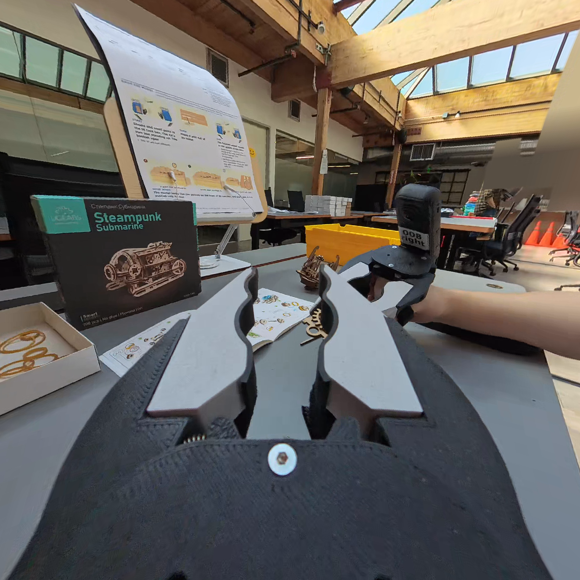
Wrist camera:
true distance pixel column 494, row 415 to the stand seen at column 130, row 154 = 650 millimetres.
closer to camera (the stand seen at column 130, row 154 vs pixel column 307, row 2) = The stand seen at column 130, row 154.
estimated depth of pixel column 144, row 294 = 387 millimetres.
farther item, pixel column 327, row 260 vs pixel column 509, row 379 = Pixel column 327, row 260.
pixel column 233, row 286 camera depth = 113 millimetres.
pixel column 81, row 326 depth value = 331 millimetres.
distance from camera to pixel column 494, row 415 = 238 millimetres.
